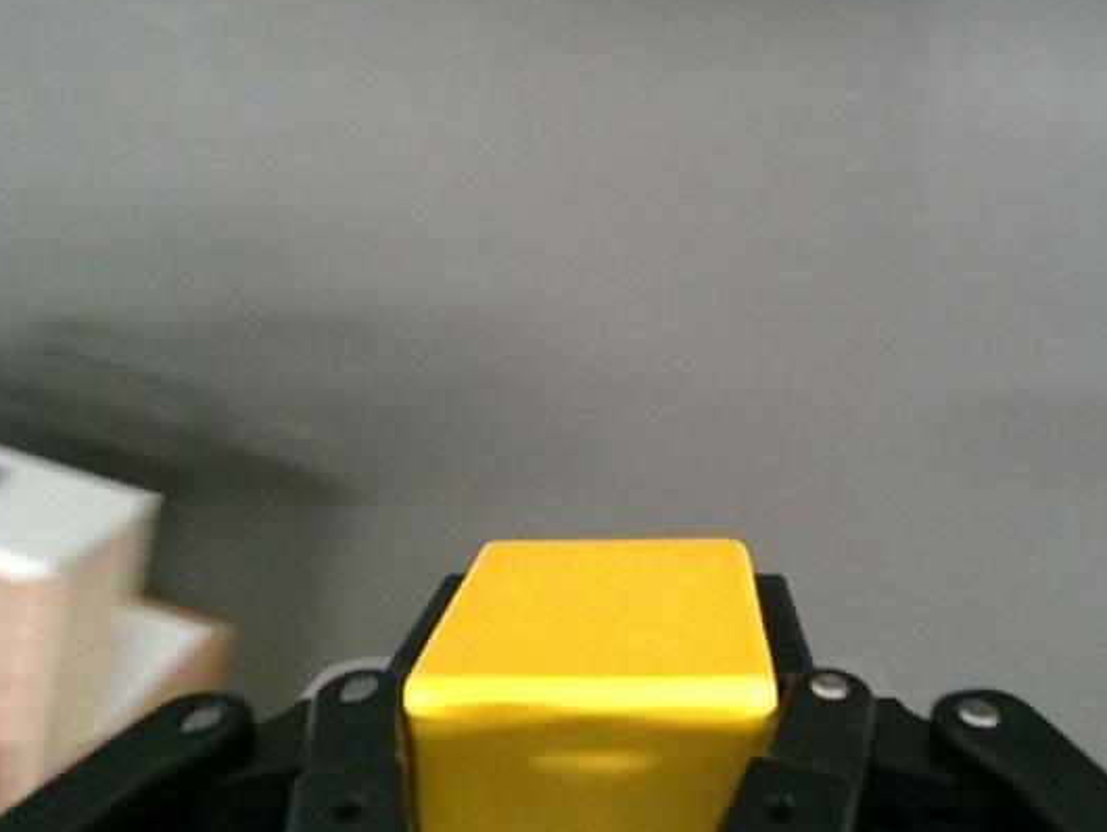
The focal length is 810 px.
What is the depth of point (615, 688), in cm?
10.7
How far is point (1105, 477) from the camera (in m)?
0.54
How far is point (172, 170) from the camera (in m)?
0.50
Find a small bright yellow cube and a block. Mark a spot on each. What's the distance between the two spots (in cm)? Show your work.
Small bright yellow cube: at (592, 699), depth ≈ 10.6 cm
Block: at (63, 532), depth ≈ 40.6 cm
Difference across the image ≈ 29.4 cm
Depth difference = 40.6 − 10.6 = 30.0 cm
Total distance = √(difference across the image² + depth difference²) = √(29.4² + 30.0²) = 42.0 cm
